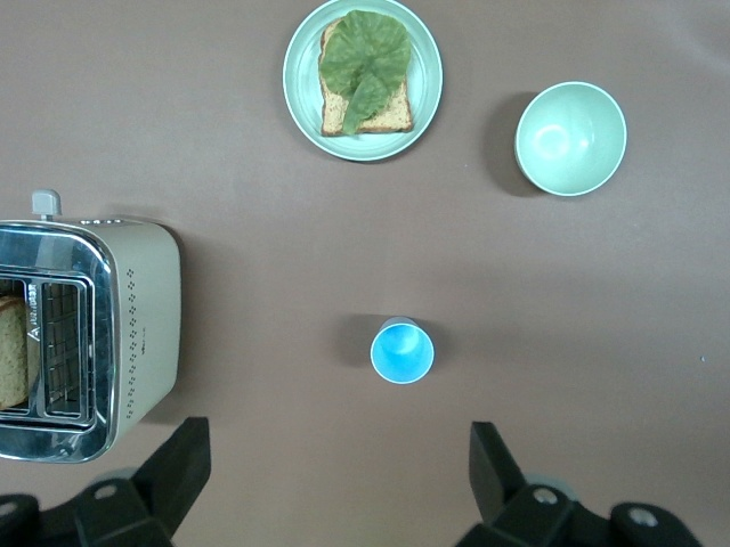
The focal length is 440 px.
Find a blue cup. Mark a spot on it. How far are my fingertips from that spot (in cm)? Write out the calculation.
Where the fingertips would meet: at (340, 445), depth ≈ 16.4 cm
Blue cup: at (402, 350), depth ≈ 60.3 cm
Forward = object depth - fingertip depth = 60.3 - 16.4 = 43.9 cm
Right of the fingertips ≈ 5.6 cm
Down from the fingertips ≈ 3.6 cm
Distance = sqrt(forward^2 + right^2 + down^2) = sqrt(43.9^2 + 5.6^2 + 3.6^2) = 44.4 cm
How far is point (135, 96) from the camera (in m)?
0.573
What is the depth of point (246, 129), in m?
0.580
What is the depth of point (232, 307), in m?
0.616
